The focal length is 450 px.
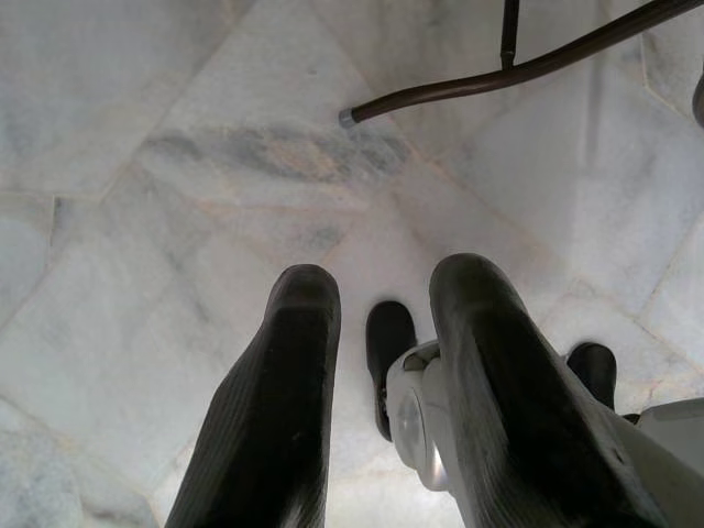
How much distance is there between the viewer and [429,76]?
67.6cm

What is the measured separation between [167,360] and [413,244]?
400 mm

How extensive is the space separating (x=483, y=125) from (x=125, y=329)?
2.015ft

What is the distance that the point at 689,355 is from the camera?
66.1cm

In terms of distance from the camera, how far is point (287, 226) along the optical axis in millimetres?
664

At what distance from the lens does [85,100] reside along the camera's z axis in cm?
67.4

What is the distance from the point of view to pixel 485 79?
0.533 meters

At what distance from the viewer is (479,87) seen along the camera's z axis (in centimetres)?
53.8

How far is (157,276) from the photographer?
662 mm

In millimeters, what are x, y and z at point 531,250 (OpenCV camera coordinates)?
(266, -15, 666)

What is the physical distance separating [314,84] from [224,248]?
28.0 cm

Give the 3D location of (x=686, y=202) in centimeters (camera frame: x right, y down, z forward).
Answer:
(50.7, -8.7, 67.4)

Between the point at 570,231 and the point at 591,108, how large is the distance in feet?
0.633

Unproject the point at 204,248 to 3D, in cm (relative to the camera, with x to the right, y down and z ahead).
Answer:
(-22.2, -1.8, 66.3)

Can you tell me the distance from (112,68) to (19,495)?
0.645 m

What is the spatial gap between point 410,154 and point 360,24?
214mm

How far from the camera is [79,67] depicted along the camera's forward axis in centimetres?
67.6

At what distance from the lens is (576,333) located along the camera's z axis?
2.170ft
